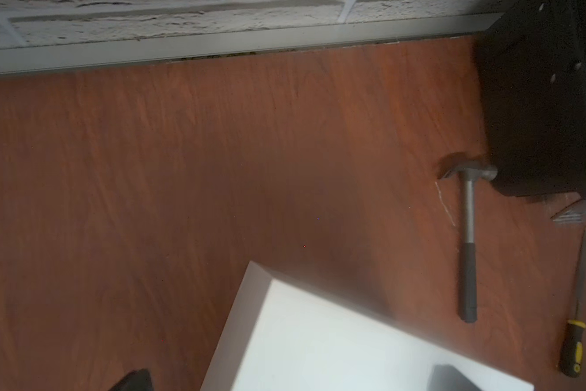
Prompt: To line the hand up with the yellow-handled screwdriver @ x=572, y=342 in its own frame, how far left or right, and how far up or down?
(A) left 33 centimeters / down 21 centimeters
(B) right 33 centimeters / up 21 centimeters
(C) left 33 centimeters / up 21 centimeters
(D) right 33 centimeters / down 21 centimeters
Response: D

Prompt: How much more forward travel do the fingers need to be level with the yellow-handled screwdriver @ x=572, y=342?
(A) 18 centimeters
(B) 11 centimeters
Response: A

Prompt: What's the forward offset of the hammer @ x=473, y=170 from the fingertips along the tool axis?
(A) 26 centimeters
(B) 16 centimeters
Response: A

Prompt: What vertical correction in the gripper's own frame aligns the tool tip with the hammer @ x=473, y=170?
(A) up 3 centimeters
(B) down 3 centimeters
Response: B

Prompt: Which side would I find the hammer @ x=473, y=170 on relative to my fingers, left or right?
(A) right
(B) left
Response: A

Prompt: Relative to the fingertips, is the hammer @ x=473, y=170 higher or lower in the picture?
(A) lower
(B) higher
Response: B

